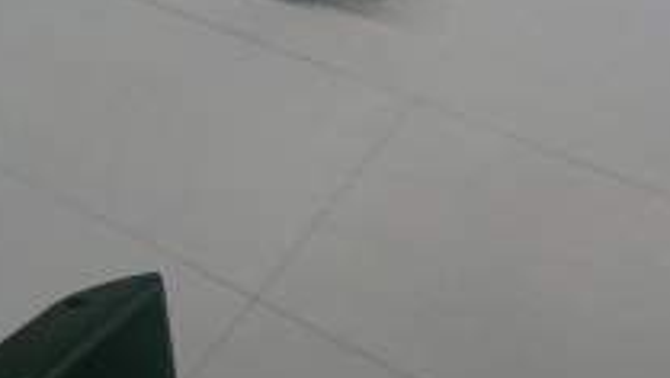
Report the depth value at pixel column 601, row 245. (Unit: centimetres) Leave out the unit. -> 20.3
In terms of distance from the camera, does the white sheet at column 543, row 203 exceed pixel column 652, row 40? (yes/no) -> no
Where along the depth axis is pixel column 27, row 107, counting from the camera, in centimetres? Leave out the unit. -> 28.0
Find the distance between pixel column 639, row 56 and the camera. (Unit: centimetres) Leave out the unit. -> 25.0
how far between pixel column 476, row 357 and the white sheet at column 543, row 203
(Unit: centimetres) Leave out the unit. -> 5.8
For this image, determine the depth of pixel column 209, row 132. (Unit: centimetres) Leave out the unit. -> 25.7
